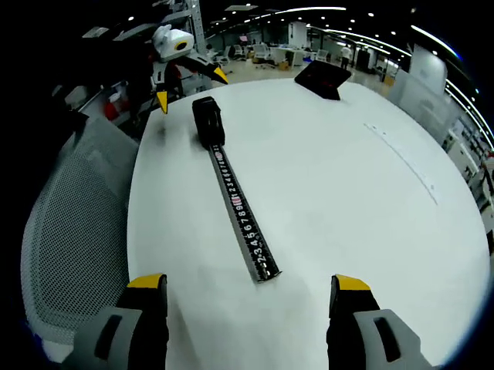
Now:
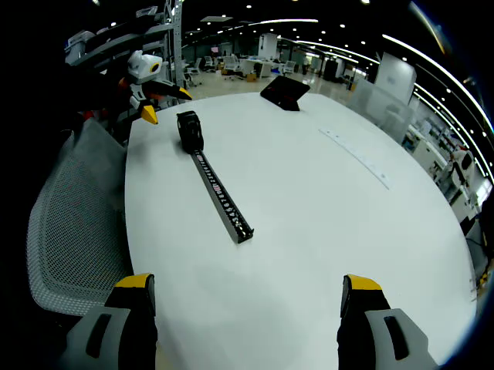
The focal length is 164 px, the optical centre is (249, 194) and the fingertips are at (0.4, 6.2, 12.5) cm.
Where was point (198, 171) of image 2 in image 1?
[215, 171]
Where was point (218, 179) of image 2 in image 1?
[236, 183]
